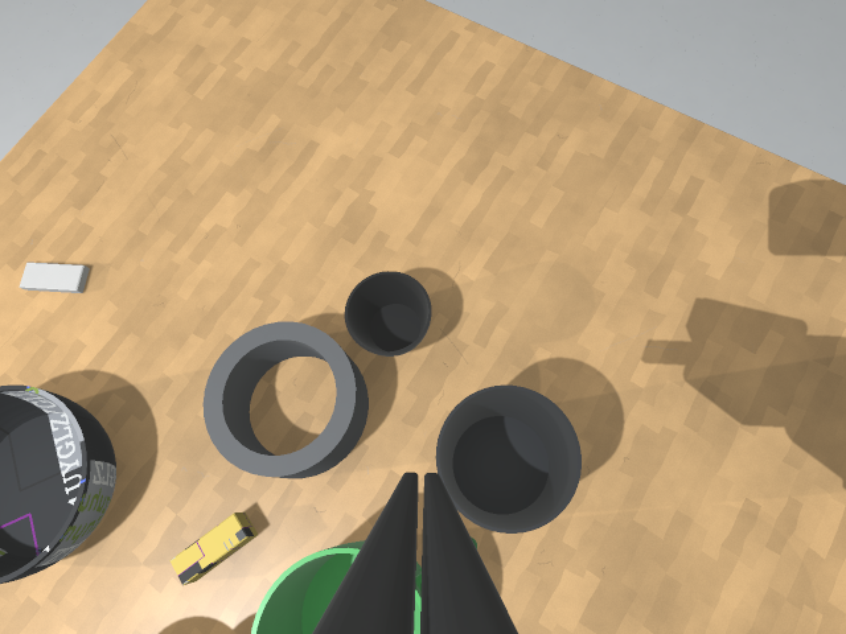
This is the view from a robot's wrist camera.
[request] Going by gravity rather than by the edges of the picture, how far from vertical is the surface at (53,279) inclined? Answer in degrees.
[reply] ~90 degrees
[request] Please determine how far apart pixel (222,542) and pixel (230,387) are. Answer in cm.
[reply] ~10 cm
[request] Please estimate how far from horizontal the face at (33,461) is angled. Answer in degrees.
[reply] ~0 degrees
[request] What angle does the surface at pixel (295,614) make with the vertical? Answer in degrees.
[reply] ~3 degrees
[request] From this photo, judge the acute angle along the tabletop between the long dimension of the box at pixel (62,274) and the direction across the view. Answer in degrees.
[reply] ~5 degrees
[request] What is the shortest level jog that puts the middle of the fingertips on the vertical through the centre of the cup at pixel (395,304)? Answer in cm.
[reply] ~13 cm
